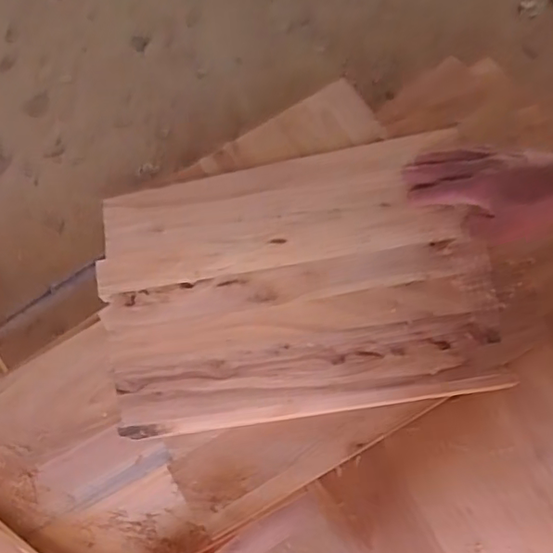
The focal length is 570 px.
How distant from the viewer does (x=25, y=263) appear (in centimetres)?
148.8

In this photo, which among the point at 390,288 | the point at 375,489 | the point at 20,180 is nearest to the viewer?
the point at 375,489

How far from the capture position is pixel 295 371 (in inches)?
23.12

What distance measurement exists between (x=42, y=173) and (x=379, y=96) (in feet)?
3.14

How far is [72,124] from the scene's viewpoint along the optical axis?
1.63 metres

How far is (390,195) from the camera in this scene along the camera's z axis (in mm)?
662

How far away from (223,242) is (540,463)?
403 mm

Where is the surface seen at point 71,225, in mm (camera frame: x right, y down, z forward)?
(-549, -125, 1527)

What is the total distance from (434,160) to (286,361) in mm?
261

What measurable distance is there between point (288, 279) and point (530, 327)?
0.25 m

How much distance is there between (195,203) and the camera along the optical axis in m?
0.69

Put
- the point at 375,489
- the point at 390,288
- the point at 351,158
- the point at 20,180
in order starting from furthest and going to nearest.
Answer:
the point at 20,180 → the point at 351,158 → the point at 390,288 → the point at 375,489

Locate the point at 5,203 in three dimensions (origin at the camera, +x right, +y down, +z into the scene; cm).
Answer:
(-72.0, -18.4, 150.8)

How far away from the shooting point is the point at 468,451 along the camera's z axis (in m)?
0.57

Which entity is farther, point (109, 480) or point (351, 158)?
point (351, 158)

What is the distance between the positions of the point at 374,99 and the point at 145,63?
665 mm

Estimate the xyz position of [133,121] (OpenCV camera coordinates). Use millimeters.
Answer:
(-402, -410, 1650)

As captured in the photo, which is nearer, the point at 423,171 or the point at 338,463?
the point at 338,463

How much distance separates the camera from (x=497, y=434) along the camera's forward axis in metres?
0.57

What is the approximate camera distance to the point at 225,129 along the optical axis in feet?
5.53

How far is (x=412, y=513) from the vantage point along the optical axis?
0.55 m

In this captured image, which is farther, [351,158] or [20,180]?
[20,180]

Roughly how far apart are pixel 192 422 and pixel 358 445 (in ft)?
0.57
